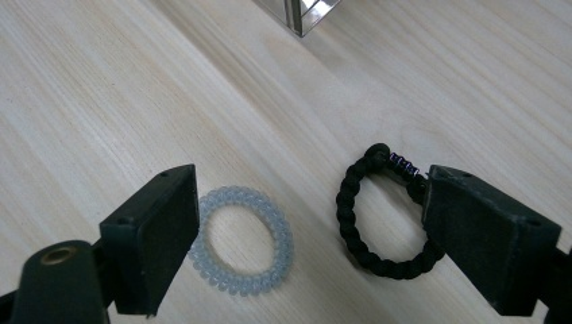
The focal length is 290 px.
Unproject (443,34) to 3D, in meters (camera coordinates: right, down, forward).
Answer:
(0.085, -0.069, 0.155)

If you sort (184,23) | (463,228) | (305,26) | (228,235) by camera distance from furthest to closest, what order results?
(184,23)
(228,235)
(305,26)
(463,228)

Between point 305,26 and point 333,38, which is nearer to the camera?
point 305,26

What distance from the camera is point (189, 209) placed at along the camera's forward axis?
88 mm

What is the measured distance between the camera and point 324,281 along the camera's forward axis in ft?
0.449

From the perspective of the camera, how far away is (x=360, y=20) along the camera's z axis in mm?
159

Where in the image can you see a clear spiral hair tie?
(243, 239)

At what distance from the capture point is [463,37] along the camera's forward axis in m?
0.155

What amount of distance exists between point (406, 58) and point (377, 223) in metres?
0.088

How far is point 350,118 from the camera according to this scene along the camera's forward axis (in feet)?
0.492

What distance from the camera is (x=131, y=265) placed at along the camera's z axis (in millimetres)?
63

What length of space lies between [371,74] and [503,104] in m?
0.068

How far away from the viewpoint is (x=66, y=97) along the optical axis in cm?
15.9

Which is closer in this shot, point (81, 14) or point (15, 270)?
point (15, 270)

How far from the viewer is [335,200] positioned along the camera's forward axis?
5.63 inches

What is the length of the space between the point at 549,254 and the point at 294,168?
10.1cm

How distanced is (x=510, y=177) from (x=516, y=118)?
31mm

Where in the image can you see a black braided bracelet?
(374, 208)

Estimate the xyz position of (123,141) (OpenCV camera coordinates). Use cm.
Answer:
(-8.5, -1.1, 15.3)
